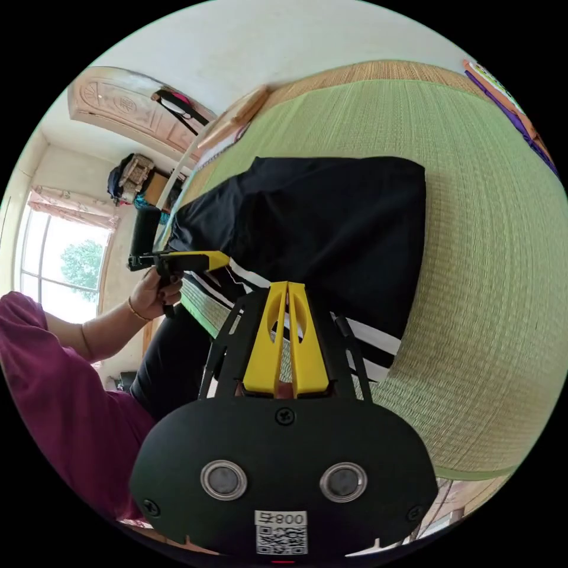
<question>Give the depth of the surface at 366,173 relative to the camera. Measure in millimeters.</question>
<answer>185mm</answer>
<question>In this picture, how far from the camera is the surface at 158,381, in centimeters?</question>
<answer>35.4cm</answer>
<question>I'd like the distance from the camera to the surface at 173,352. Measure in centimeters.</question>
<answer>40.4cm</answer>
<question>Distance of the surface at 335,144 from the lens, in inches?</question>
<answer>10.1in</answer>
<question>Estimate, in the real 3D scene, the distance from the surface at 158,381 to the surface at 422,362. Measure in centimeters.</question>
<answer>60.3cm</answer>
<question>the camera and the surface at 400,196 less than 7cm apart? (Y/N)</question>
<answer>N</answer>
